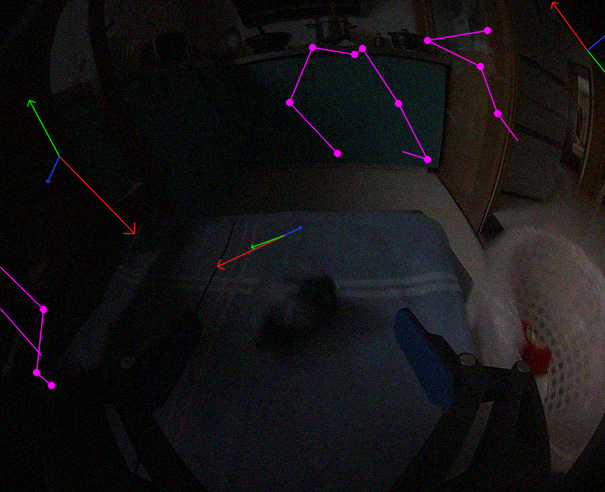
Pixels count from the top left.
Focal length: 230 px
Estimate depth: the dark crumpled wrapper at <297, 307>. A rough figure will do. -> Its depth is about 0.17 meters.
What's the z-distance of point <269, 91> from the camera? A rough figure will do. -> Somewhere near 1.13 meters.
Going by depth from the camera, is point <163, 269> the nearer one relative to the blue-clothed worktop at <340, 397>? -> no
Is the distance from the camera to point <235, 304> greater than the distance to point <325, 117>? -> no
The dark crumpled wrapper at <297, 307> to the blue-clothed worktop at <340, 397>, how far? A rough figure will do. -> Roughly 0.08 meters.
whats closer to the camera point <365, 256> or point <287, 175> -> Point <365, 256>, I think.
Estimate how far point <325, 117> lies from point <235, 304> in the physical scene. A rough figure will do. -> It's about 1.29 meters.
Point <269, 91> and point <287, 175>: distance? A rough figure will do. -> Looks like 0.54 meters.
